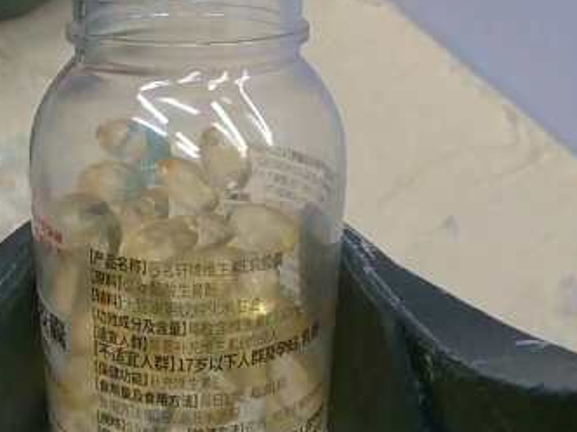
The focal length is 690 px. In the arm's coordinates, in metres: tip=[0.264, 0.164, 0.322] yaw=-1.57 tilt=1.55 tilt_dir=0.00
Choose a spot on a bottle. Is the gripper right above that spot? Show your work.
Bottle: pixel (188, 157)
Going straight down, the gripper lands at: (189, 224)
Offset right in the picture ≈ -0.013 m
Offset up in the picture ≈ -0.027 m (measured in the arm's xy plane; from this camera angle, the point appears above the landing spot)
Picture right, in the arm's axes = (cos(yaw), sin(yaw)) = (cos(-1.57), sin(-1.57)) = (0.001, -1.000)
Picture up, in the arm's axes = (-sin(yaw), cos(yaw)) = (1.000, 0.001)
Move = offset right × picture right + offset up × picture up = -0.013 × (0.001, -1.000) + (-0.027) × (1.000, 0.001) = (-0.027, 0.013) m
Goal = tip + move = (0.264, 0.164) + (-0.027, 0.013) = (0.237, 0.177) m
Distance to move = √((-0.027)² + 0.013²) = 0.030 m
Lined up (within 0.02 m)? 0.030 ≥ 0.02, so no
